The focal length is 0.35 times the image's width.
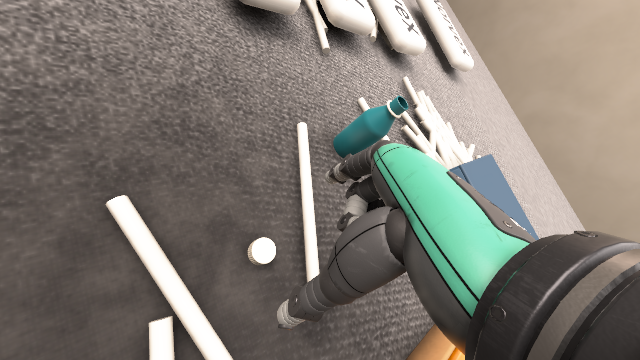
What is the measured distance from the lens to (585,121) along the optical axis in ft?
4.691

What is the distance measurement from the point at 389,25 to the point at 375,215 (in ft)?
2.229

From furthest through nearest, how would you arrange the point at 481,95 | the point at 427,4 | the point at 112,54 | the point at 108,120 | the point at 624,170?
the point at 624,170 > the point at 481,95 > the point at 427,4 > the point at 112,54 > the point at 108,120

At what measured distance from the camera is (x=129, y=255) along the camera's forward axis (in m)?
0.206

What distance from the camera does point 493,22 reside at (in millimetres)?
1667

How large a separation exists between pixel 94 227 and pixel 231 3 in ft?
1.275

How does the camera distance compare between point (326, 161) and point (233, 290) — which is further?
point (326, 161)

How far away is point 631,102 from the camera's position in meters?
1.295

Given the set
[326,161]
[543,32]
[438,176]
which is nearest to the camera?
[438,176]

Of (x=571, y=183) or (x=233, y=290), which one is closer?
(x=233, y=290)

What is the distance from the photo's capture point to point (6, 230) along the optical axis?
174mm

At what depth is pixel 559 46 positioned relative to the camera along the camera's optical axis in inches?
57.30

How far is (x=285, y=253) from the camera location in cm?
28.5

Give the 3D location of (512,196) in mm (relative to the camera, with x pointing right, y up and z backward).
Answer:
(430, -37, -537)

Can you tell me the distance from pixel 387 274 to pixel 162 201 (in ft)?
0.750

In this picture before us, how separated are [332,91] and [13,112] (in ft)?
1.310

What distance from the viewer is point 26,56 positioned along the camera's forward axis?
0.219m

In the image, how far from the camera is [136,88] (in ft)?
0.860

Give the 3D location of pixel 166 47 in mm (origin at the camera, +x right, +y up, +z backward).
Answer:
(-192, 166, -301)

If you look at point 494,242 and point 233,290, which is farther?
point 233,290

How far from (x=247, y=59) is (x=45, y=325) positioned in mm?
360

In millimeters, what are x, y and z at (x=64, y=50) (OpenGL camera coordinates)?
(-253, 128, -238)

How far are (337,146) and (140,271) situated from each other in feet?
0.962
